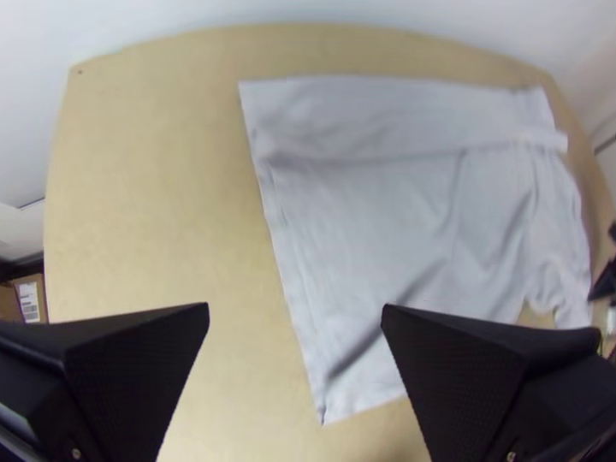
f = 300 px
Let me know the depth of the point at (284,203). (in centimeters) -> about 29.3 centimeters
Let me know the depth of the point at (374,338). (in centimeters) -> about 27.1 centimeters
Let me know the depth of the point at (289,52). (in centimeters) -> about 36.0 centimeters
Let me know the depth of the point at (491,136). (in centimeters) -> about 39.3 centimeters
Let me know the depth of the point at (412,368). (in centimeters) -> about 8.2 centimeters
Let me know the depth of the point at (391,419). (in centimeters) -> about 24.8 centimeters
